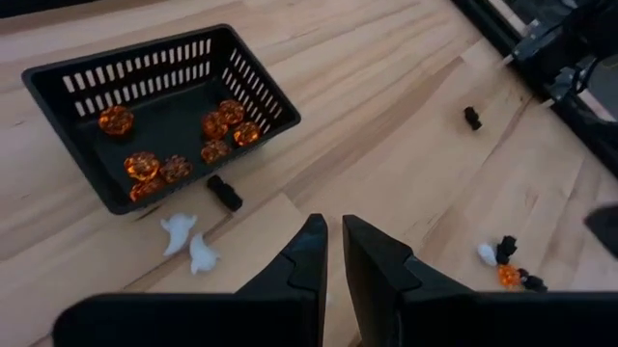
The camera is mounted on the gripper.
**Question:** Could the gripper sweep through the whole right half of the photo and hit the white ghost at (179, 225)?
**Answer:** no

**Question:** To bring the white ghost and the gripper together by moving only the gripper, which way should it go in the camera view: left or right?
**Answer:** left

